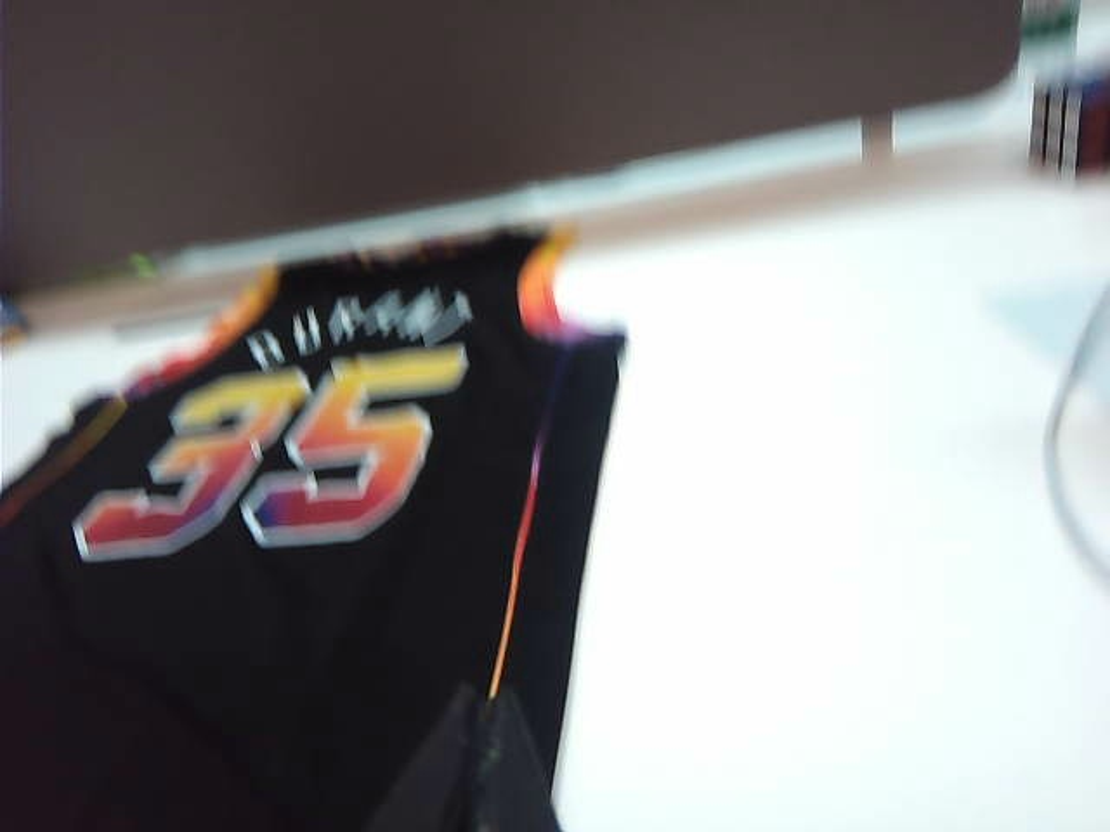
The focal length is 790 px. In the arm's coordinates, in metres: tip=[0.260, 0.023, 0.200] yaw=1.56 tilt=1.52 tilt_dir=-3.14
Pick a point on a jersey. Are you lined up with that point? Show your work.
Jersey: pixel (314, 572)
Where the gripper would land if lowered straight down: below the image
Error right in the image: about -0.161 m
Error up in the image: about 0.213 m
Image right, in the arm's axes = (cos(yaw), sin(yaw)) = (cos(1.56), sin(1.56)) = (0.011, 1.000)
Image up, in the arm's axes = (-sin(yaw), cos(yaw)) = (-1.000, 0.011)
Move = error right * image right + error up * image up = -0.161 * (0.011, 1.000) + 0.213 * (-1.000, 0.011) = (-0.215, -0.159) m
Target = tip + move = (0.260, 0.023) + (-0.215, -0.159) = (0.045, -0.136) m
Length of the move = sqrt((-0.215)^2 + (-0.159)^2) = 0.267 m
Lined up (within 0.02 m)? 0.267 >= 0.02, so no
